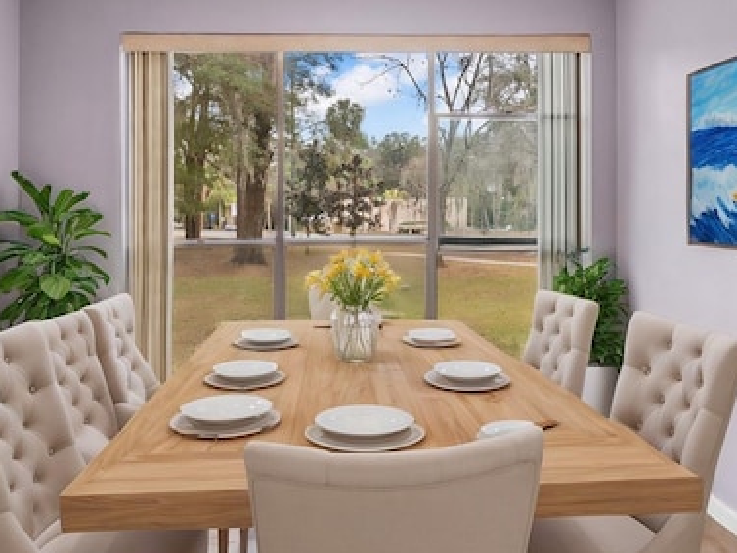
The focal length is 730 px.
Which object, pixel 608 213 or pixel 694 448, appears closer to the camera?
pixel 694 448

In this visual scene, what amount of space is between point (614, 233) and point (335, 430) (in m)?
3.18

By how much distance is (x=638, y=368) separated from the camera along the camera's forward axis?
85.6 inches

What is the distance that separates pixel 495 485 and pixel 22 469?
3.99ft

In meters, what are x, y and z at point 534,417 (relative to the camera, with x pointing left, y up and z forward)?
(-0.40, -0.34, 1.81)

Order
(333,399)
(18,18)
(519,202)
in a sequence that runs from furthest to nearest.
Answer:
(519,202), (18,18), (333,399)

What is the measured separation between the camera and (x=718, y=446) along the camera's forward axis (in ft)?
5.64

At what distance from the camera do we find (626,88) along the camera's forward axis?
4093 millimetres

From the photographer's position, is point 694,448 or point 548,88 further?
point 548,88

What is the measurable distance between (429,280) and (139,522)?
326cm

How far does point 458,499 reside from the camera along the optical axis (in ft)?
3.65

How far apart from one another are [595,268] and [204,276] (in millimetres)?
4532

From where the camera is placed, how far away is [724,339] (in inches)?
70.3

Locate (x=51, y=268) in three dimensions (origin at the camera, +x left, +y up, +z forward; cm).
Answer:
(163, 5, 384)

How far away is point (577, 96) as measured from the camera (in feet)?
14.3

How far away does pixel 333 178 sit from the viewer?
599 cm

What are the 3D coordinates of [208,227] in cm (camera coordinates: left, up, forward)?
(139, 44, 640)

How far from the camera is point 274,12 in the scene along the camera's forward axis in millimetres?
4095

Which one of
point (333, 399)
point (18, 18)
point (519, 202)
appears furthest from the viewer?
point (519, 202)

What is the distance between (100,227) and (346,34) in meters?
1.78

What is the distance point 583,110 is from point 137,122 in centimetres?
264

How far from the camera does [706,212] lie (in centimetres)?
322

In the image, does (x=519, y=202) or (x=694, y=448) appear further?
(x=519, y=202)
